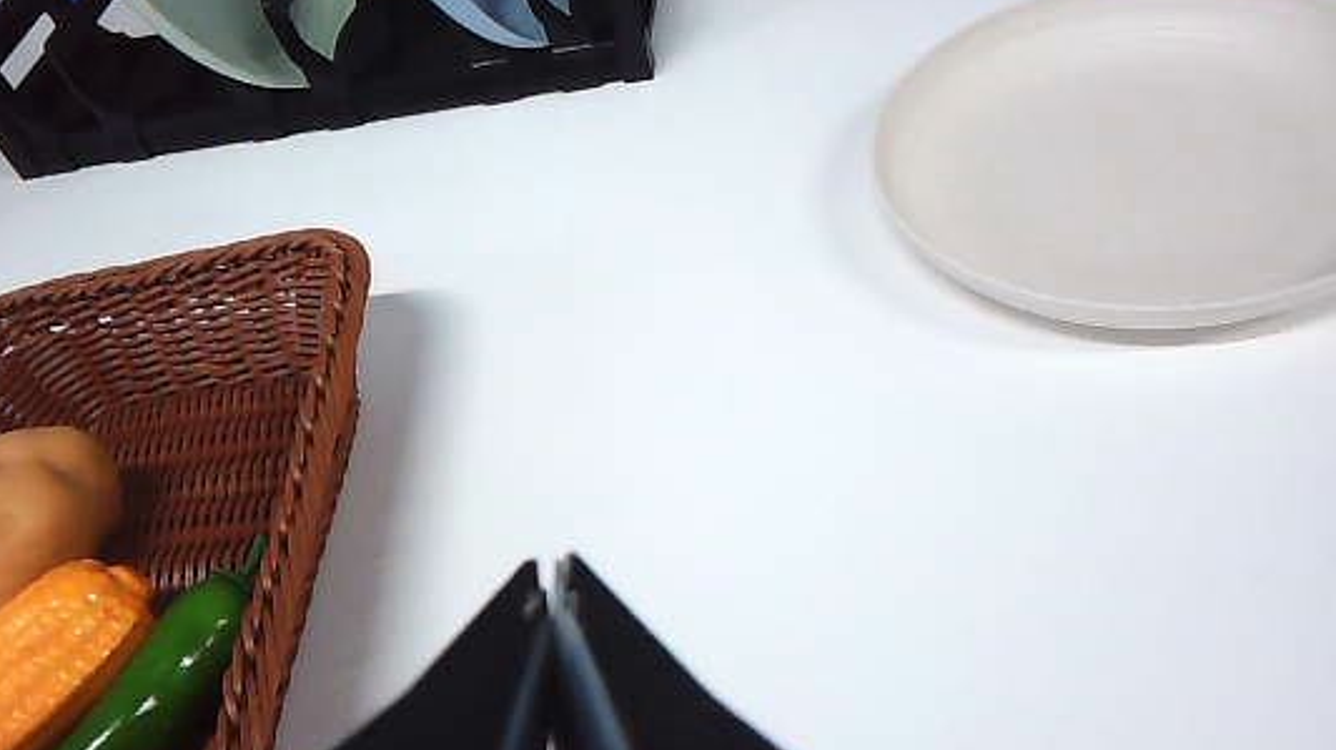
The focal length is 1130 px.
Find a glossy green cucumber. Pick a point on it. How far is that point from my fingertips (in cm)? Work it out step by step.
Where the fingertips would meet: at (563, 641), depth ≈ 12.3 cm
Glossy green cucumber: at (146, 698), depth ≈ 35.4 cm
Ahead = object depth - fingertip depth = 35.4 - 12.3 = 23.1 cm
Right of the fingertips ≈ -12.8 cm
Down from the fingertips ≈ 7.3 cm
Total distance = √(ahead² + right² + down²) = √(23.1² + (-12.8)² + 7.3²) = 27.4 cm
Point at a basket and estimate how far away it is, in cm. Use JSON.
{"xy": [261, 309], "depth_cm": 47.4}
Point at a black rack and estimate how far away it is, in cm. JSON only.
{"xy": [354, 53], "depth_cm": 64.2}
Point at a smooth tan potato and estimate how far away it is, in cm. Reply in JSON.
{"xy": [3, 533], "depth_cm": 38.7}
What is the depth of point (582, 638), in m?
0.108
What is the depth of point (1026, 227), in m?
0.442
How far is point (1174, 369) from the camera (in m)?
0.385
